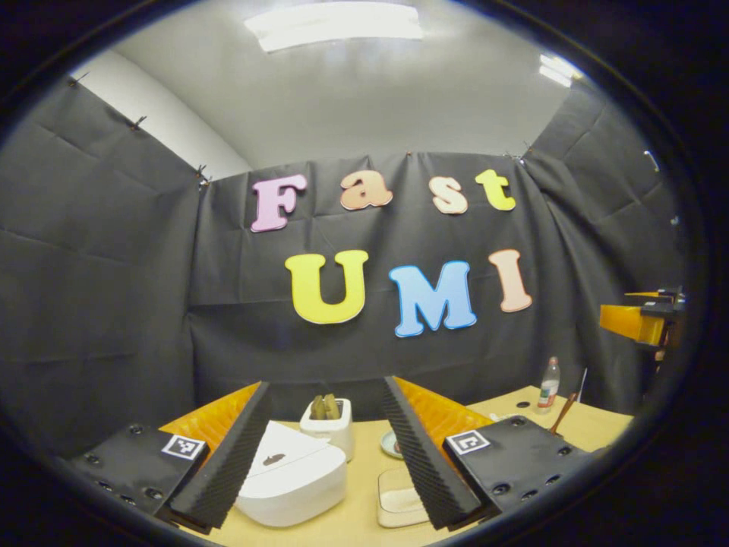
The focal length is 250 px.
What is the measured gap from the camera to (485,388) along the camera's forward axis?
2.999 feet

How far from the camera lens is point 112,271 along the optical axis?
2.097 feet

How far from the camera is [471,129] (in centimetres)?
207.1

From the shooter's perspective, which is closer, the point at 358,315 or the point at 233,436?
the point at 233,436

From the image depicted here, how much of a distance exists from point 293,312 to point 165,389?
839 mm

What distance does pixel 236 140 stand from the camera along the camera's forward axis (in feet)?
8.015

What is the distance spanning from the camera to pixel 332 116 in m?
2.164

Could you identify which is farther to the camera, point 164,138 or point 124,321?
point 164,138

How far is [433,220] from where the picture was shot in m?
1.125

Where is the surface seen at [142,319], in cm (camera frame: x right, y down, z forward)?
(-103.6, 25.3, 77.2)

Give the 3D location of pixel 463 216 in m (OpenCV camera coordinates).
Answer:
(0.513, -0.324, 1.134)

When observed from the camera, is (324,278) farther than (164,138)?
No

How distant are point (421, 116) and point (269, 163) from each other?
2.246 meters

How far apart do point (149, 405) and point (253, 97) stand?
123.06 inches

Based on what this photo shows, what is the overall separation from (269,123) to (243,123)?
13.22 inches

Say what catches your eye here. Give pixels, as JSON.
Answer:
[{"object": "shut rice cooker", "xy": [290, 475]}]

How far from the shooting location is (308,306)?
3.260 ft

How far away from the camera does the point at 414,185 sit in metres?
1.167
